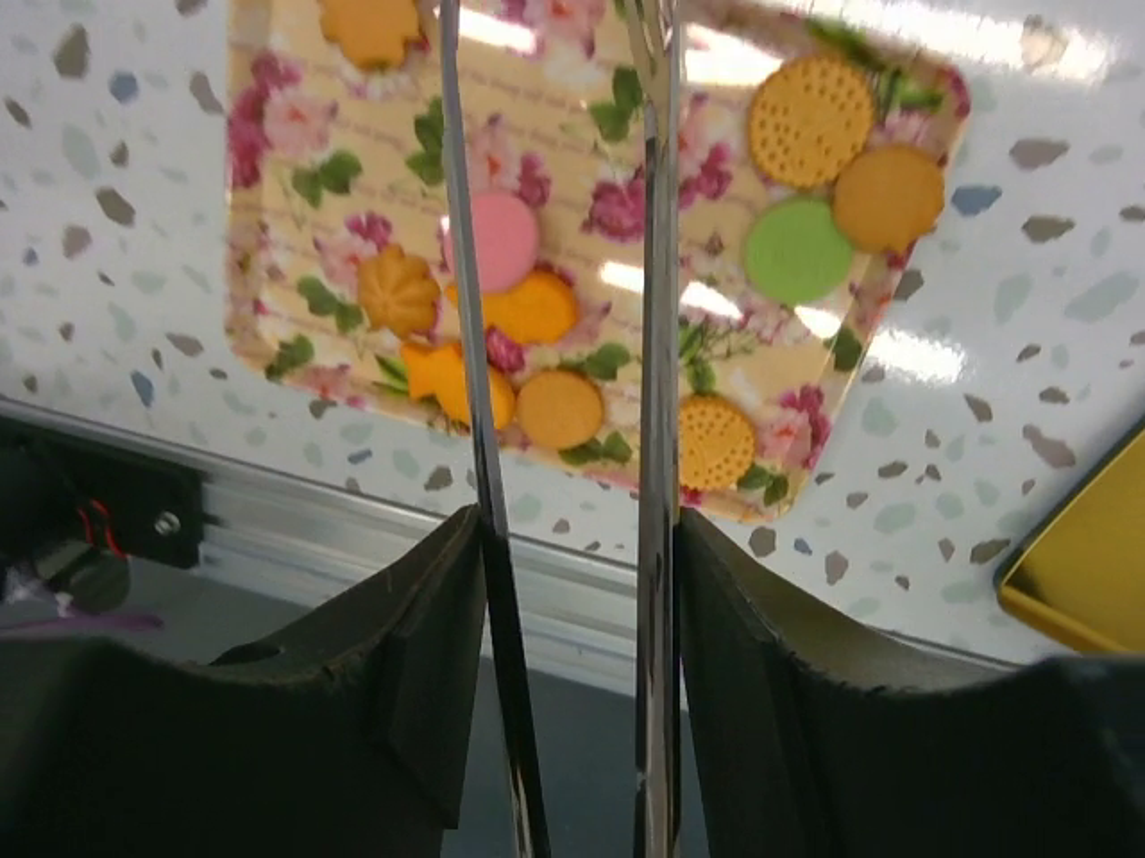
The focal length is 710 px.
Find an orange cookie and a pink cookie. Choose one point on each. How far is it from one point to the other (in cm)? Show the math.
Orange cookie: pixel (813, 111), depth ~ 26.8 cm
Pink cookie: pixel (507, 236), depth ~ 30.1 cm
Difference across the image ~ 12.7 cm
Depth difference = 30.1 - 26.8 = 3.3 cm
Distance = sqrt(difference across the image**2 + depth difference**2) = sqrt(12.7**2 + 3.3**2) = 13.1 cm
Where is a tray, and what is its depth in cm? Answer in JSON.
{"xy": [335, 177], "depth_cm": 32.0}
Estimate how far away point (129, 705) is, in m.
0.036
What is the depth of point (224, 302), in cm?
36.0
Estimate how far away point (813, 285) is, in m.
0.299
